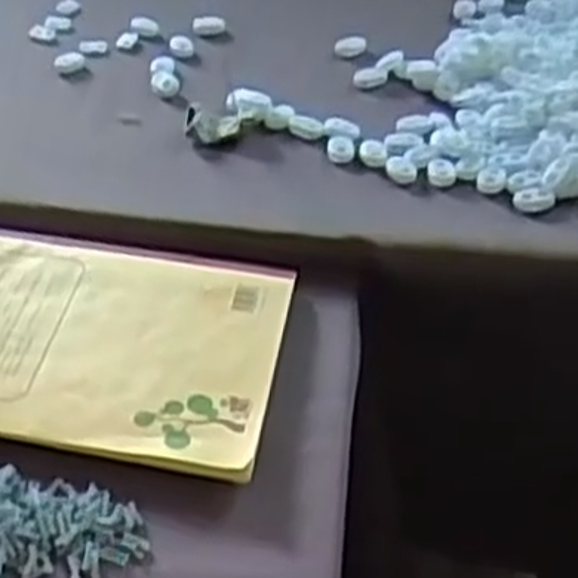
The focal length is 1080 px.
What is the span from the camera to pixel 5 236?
1.879 ft

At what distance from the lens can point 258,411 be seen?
0.48 m

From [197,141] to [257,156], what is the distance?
0.04m

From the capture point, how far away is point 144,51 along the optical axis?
2.527 feet

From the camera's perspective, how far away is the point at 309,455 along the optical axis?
48.2 centimetres

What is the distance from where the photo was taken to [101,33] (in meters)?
0.77

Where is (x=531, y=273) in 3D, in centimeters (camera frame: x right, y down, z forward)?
(12.8, -0.8, 60.3)

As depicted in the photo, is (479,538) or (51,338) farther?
(479,538)

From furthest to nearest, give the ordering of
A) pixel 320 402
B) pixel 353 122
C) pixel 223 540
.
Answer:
pixel 353 122 → pixel 320 402 → pixel 223 540

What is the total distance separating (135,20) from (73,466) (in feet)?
1.37

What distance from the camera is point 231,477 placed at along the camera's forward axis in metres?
0.46

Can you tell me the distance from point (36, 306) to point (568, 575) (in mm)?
436

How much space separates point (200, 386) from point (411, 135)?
24.5 centimetres

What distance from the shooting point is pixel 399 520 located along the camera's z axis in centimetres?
75.8

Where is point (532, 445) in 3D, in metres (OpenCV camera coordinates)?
(0.151, 0.099, 0.707)

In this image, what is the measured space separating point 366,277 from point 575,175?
134mm

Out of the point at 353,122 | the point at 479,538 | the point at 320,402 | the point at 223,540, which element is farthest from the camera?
the point at 479,538

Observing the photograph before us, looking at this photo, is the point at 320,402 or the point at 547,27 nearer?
the point at 320,402

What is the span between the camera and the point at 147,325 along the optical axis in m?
0.52

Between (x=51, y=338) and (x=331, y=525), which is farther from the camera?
(x=51, y=338)

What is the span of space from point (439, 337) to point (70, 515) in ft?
0.93

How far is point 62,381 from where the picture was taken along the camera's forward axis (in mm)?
490

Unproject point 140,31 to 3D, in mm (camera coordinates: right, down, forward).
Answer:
(-107, -185, 773)
